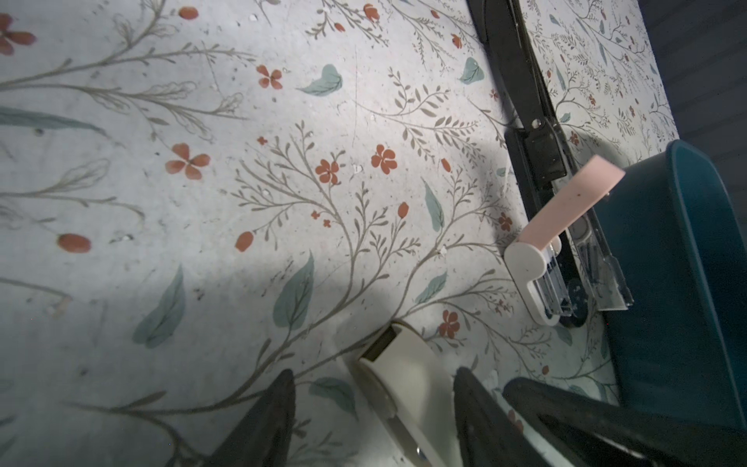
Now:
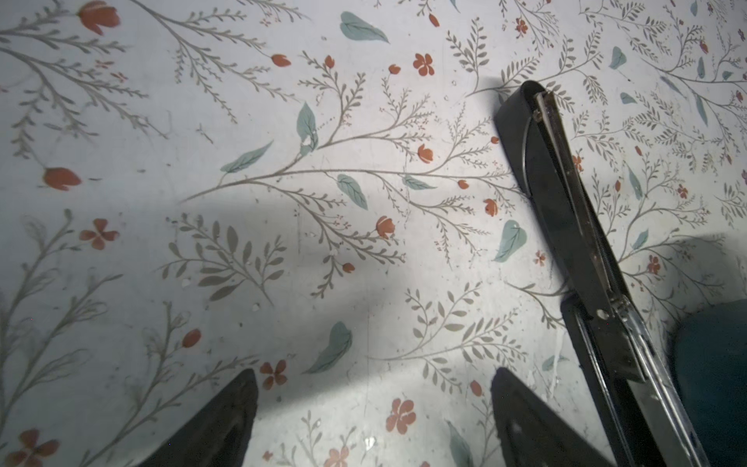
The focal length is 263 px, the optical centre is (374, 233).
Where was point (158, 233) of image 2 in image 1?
out of view
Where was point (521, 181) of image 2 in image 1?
[479, 30]
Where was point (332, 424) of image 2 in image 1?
[323, 141]
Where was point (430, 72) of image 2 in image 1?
out of view
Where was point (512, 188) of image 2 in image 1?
[473, 37]
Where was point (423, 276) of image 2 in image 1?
[403, 64]
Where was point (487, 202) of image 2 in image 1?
[453, 36]
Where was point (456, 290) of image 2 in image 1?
[430, 87]
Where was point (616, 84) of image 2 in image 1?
[546, 6]
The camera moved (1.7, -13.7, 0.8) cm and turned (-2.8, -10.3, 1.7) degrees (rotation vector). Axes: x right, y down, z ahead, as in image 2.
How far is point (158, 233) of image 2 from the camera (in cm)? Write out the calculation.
Match in image 1: out of view, so can't triangulate
Estimated depth ≈ 11.7 cm
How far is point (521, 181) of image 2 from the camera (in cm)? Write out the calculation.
Match in image 1: (479, 30)
Lens distortion: small, but non-square pixels can throw off triangulation
Estimated depth ≈ 18.3 cm
